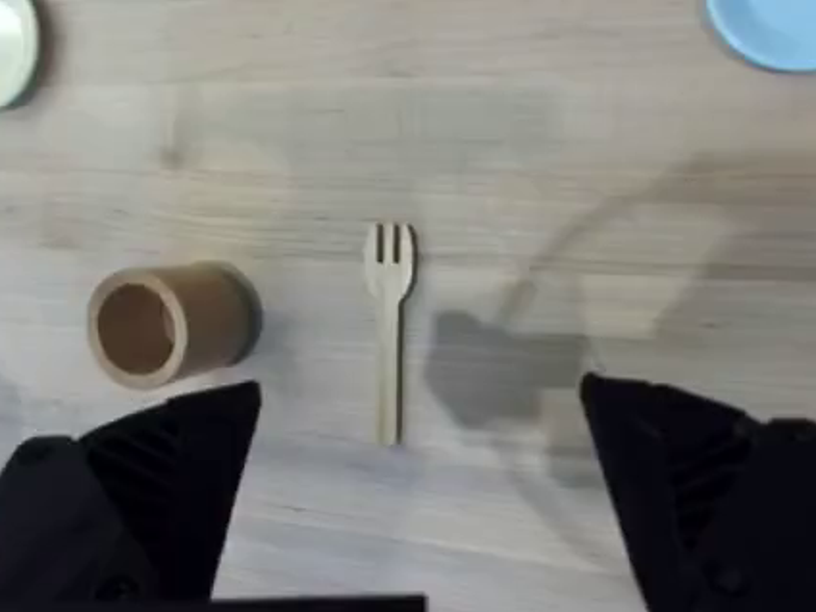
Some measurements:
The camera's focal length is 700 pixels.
Query: What's the grasp width for the brown cylindrical container at (172, 299)?
Result: About 53 mm, judging by the image.
Query: Between the brown cylindrical container at (172, 299) and the fork at (391, 237), how far is it?
Result: Roughly 109 mm.
Query: How far away does the light blue plate at (797, 35) sit from the point where this was shot?
Result: Depth: 285 mm.
Query: Give me the longest visible dimension of the brown cylindrical container at (172, 299).
Result: 84 mm, roughly.
